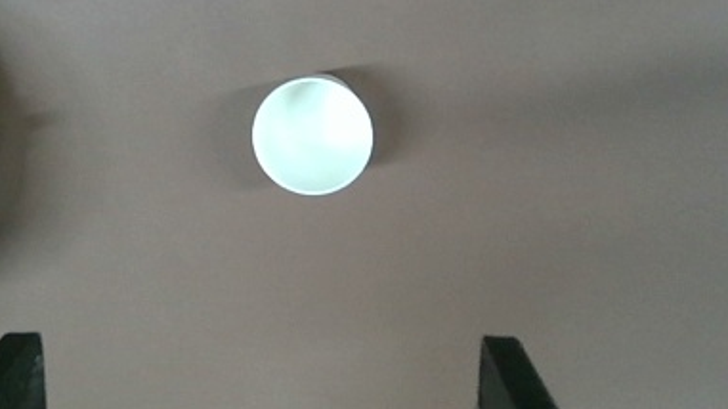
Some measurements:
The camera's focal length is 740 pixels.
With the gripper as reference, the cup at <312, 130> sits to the right.
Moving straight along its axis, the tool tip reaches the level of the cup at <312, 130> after 38.0cm.
